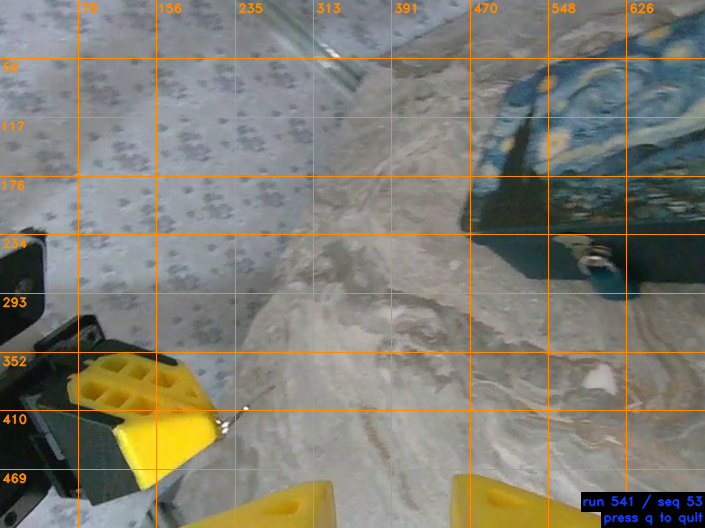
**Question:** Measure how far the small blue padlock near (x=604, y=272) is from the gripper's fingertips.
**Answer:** approx. 25.5 centimetres

